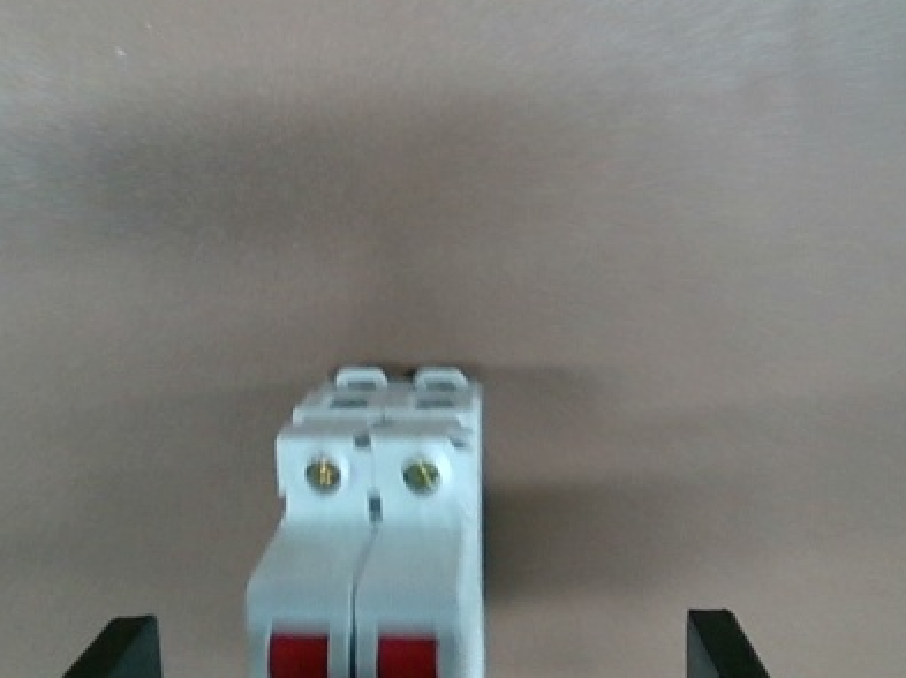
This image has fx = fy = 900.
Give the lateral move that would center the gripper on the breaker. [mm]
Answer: 9 mm to the left
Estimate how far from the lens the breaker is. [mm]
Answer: around 153 mm
